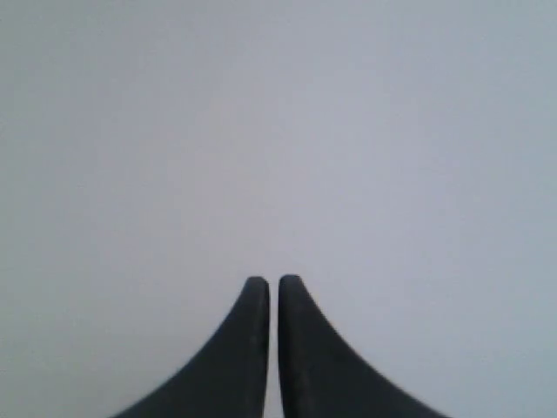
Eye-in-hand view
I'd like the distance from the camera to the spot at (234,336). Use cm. Looks like 8.8 cm.
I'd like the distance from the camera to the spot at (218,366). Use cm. Looks like 7.4 cm.
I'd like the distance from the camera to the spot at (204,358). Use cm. Looks like 7.6 cm.
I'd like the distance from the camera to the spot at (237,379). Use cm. Looks like 6.9 cm.
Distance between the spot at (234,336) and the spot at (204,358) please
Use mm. Around 13 mm.
